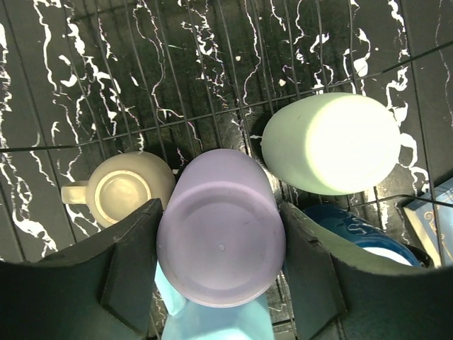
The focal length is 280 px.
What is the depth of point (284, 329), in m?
0.295
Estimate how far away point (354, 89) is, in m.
0.272
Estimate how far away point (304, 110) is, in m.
0.161
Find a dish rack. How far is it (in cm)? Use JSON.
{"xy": [212, 71], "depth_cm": 26.7}
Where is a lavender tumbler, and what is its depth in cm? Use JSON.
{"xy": [221, 248], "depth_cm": 12.4}
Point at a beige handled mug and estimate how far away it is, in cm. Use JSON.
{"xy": [124, 191], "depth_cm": 19.6}
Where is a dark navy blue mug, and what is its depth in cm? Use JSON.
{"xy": [361, 237], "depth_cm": 18.2}
